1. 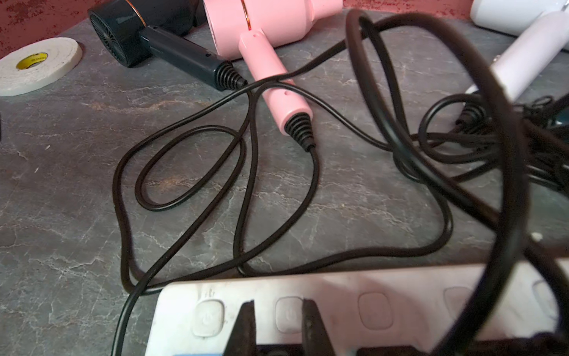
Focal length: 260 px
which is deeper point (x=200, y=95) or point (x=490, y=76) point (x=200, y=95)
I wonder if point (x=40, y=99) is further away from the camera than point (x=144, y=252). yes
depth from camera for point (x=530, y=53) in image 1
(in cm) 22.0 centimeters
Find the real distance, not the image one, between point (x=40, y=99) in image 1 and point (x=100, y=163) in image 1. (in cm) 16.7 centimeters
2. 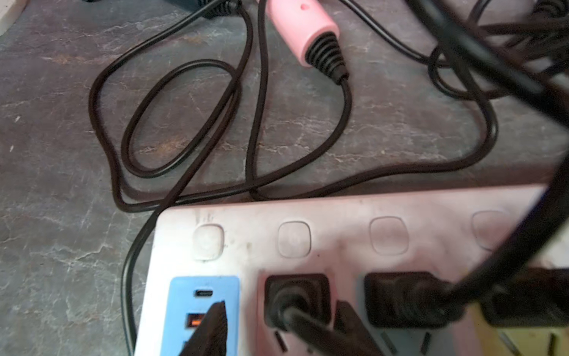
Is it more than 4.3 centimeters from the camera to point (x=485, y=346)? yes
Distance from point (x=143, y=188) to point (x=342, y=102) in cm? 14.7 centimeters
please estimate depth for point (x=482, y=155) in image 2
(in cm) 14.7 centimeters
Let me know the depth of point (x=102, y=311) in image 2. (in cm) 15.0 centimeters
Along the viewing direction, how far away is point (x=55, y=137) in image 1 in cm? 27.0 centimeters
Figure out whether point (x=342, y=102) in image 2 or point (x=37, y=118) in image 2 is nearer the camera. point (x=342, y=102) in image 2
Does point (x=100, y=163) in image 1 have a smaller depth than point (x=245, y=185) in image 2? no
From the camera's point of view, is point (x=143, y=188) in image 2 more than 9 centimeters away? yes
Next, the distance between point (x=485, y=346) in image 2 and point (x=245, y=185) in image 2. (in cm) 12.8 centimeters
